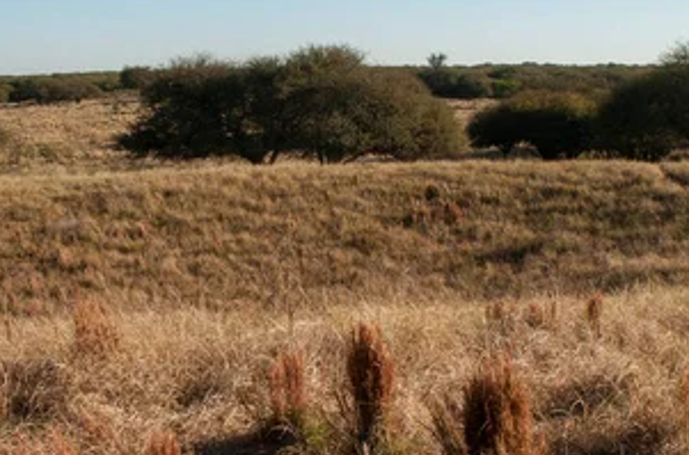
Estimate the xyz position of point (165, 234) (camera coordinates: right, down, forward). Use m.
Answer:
(-5.34, 0.21, 23.02)

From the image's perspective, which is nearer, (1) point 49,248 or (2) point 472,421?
(2) point 472,421

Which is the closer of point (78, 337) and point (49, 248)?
point (78, 337)

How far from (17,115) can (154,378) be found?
240ft

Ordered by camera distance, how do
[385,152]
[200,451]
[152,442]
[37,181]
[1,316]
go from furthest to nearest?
[385,152]
[37,181]
[1,316]
[200,451]
[152,442]

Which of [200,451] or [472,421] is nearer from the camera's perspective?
[472,421]

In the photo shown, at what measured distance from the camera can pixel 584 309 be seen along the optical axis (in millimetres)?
7921

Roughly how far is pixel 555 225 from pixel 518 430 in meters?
22.0

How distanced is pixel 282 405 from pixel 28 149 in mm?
46270

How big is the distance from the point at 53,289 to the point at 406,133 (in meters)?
23.0

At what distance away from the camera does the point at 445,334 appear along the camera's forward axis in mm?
6522

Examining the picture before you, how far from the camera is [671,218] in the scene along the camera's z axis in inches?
975

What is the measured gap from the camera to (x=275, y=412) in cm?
408

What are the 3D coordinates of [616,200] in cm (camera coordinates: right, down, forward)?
(850, -81, 2575)

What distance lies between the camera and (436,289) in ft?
69.0

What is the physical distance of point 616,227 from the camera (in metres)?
24.5

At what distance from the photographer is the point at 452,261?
22.6 meters

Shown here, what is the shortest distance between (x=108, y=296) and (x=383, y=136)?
72.3ft

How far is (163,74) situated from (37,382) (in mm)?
38593

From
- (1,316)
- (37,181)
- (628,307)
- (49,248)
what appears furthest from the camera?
(37,181)

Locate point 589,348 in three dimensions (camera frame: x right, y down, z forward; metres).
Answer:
(1.76, 0.89, 5.84)

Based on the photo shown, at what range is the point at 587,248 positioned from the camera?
76.0 ft

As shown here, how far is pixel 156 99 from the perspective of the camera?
40348 millimetres
